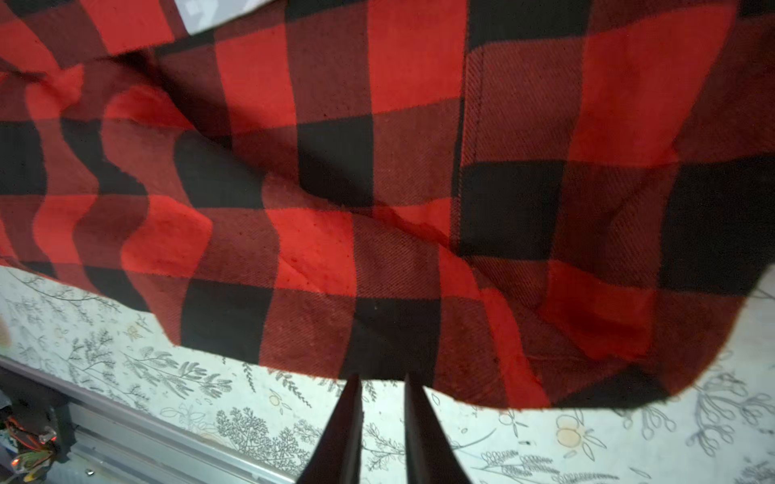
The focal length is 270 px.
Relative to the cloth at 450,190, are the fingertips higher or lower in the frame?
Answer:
lower
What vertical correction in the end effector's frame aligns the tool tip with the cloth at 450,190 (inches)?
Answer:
2.0 in up
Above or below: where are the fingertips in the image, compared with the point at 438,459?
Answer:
above
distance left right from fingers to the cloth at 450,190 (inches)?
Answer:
1.2 in right
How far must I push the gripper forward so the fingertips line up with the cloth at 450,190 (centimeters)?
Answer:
approximately 5.4 cm
